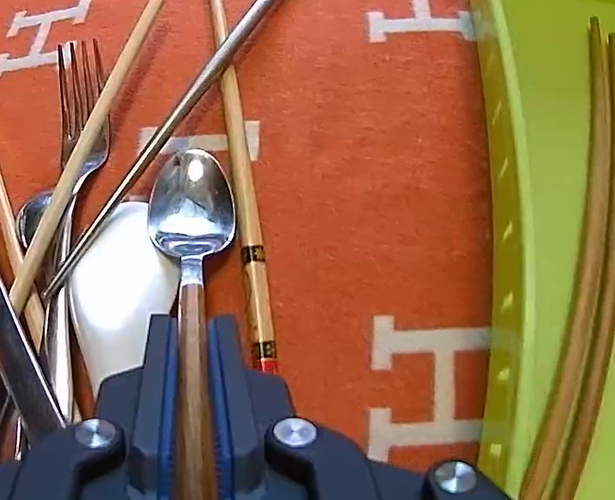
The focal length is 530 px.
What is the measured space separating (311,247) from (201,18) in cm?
11.2

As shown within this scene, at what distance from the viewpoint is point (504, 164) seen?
152 millimetres

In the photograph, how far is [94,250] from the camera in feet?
0.524

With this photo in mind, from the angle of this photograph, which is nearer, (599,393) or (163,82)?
(599,393)

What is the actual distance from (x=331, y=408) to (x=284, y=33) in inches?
5.58

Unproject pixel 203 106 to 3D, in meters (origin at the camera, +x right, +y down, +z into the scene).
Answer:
(-0.038, -0.054, 0.190)

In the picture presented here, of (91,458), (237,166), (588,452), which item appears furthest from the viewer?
(237,166)

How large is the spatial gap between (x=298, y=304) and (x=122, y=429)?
0.090 m

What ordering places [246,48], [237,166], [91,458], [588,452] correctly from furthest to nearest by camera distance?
[246,48]
[237,166]
[588,452]
[91,458]

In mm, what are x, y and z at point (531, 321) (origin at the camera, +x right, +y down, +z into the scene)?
(52, 17, 112)

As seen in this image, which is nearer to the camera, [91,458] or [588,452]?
[91,458]

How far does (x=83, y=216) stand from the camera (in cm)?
17.9

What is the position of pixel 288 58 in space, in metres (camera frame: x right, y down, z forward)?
(-0.006, -0.073, 0.194)

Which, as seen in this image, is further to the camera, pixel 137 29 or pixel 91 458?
pixel 137 29

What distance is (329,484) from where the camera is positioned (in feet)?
0.241

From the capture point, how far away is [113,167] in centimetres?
18.5

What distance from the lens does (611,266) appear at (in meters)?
0.156

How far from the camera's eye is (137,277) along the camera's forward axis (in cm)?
15.5

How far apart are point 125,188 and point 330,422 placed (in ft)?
0.340

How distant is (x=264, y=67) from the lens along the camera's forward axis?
19.4cm

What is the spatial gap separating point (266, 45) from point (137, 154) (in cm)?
6.8

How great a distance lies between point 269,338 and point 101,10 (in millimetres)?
169

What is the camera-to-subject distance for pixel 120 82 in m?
0.180
